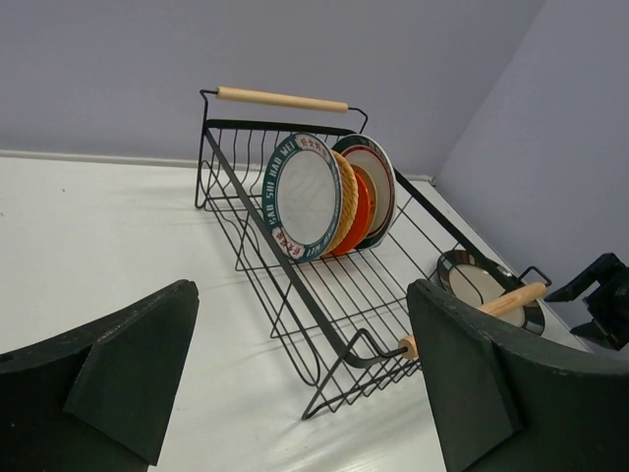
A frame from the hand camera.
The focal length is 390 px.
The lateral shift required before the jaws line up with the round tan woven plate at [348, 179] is 2.1 in right.
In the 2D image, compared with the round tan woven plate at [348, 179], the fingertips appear lower.
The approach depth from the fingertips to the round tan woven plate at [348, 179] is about 14.0 in.
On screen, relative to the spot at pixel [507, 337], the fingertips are higher.
